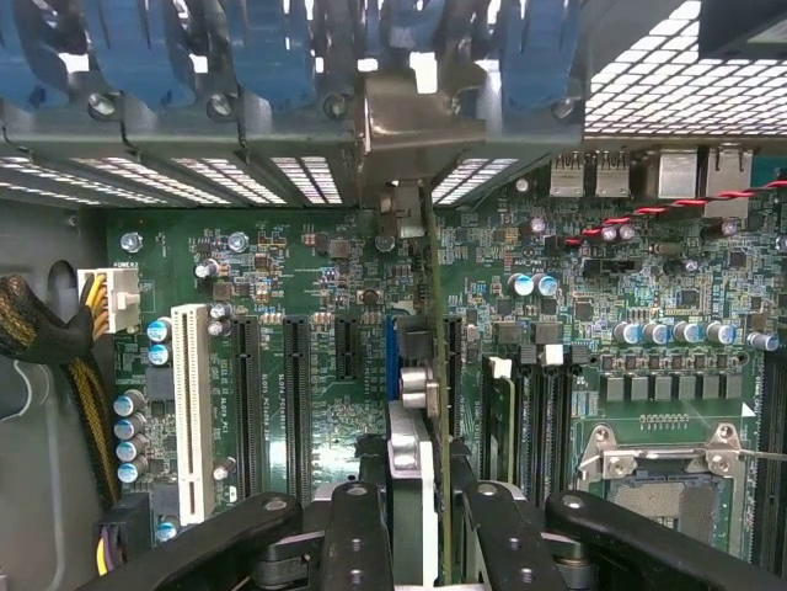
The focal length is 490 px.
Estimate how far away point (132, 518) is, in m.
0.19
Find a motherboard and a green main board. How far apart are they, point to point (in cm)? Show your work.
Motherboard: pixel (603, 353), depth ~ 20.4 cm
Green main board: pixel (299, 280), depth ~ 19.6 cm
Gap in the image plane ~ 13.1 cm
Depth gap = 20.4 - 19.6 = 0.8 cm
Straight-line distance = sqrt(gap in the image plane**2 + depth gap**2) = sqrt(13.1**2 + 0.8**2) = 13.1 cm
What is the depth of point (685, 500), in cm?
21.0
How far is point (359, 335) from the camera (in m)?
0.20
